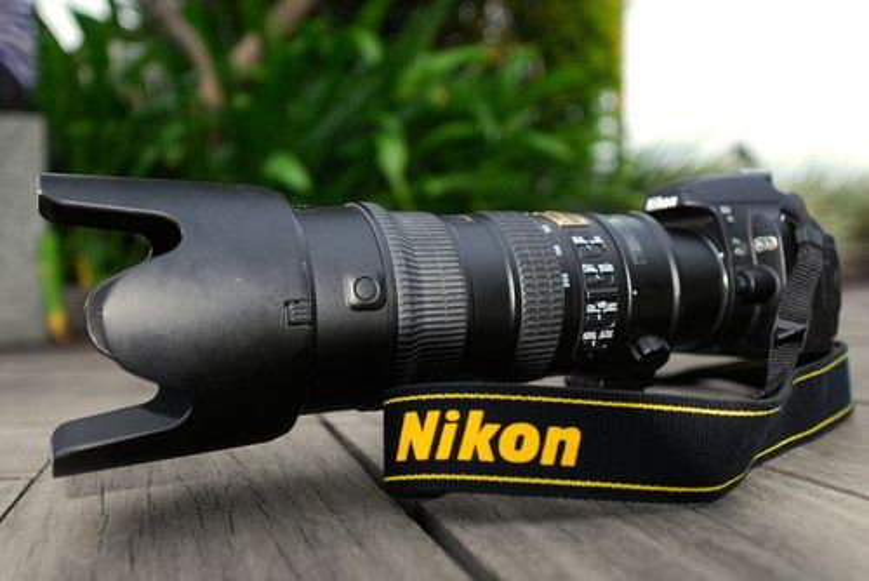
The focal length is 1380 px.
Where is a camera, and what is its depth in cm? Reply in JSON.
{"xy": [409, 300], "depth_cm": 59.7}
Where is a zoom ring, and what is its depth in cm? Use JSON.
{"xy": [424, 294], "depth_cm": 60.3}
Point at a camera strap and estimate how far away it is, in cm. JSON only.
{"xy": [623, 420], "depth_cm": 61.4}
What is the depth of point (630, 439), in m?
0.61
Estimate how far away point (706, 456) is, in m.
0.61
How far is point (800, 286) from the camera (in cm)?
71.5
